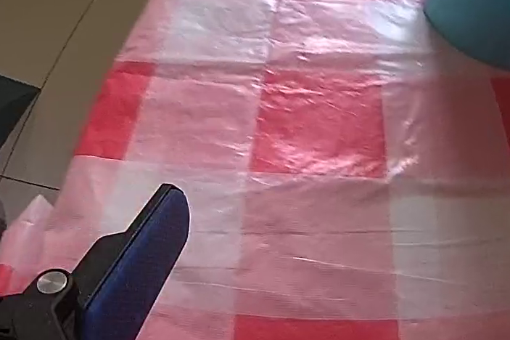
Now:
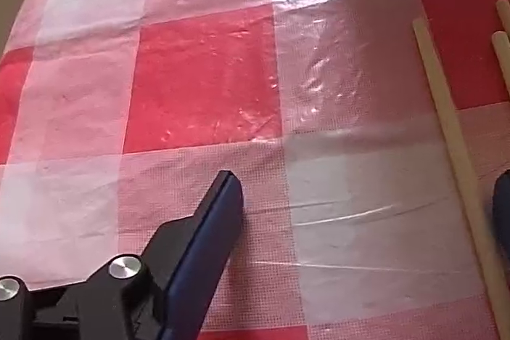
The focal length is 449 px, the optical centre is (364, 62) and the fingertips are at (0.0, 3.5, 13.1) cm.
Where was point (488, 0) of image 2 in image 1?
out of view
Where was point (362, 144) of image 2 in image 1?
[448, 191]
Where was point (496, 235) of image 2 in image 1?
out of view
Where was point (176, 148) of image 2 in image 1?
[299, 174]
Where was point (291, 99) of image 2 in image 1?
[394, 150]
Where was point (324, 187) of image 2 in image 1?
[418, 219]
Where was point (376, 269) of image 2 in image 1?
[454, 282]
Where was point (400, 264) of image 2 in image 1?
[472, 280]
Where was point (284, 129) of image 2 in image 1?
[388, 172]
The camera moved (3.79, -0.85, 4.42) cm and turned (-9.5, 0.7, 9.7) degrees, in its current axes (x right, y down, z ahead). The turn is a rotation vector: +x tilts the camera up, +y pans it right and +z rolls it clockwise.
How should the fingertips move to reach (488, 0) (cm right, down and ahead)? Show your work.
Same point in image 1: out of view, so can't triangulate
Depth by eye ≈ 16.6 cm
Right of the camera ≈ 4.8 cm
Down from the camera ≈ -2.4 cm
Offset = (right, down, depth) - fingertips = (4.8, -2.4, 16.6) - (0.0, 3.5, 13.1) = (4.8, -5.9, 3.5) cm
Between the fingers? no
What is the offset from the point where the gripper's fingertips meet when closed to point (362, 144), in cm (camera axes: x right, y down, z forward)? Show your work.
Same point in image 1: (448, 191)
Lens distortion: small
Without the rotation = (448, 191) rotated by (9.5, -0.7, -9.7) degrees = (454, 99)
Parallax in x = 454 - 362 = 92 px
Pixels from centre = 454 - 364 = 90 px
Depth = (focal length · move right - pixels from centre · move ahead) / parallax = (449 · 3.79 - 90 · 4.42) / 92 = (1701.71 - 397.8) / 92 = 1303.91 / 92 = 14.2 cm
Right of the camera = (x - centre x) · depth / focal length = (362 - 364) · 14.2 / 449 = -0.1 cm
Down from the camera = (y - centre y) · depth / focal length = (144 - 62) · 14.2 / 449 = 2.6 cm
Offset = (right, down, depth) - fingertips = (-0.1, 2.6, 14.2) - (0.0, 3.5, 13.1) = (-0.1, -0.9, 1.1) cm
Between the fingers? maybe
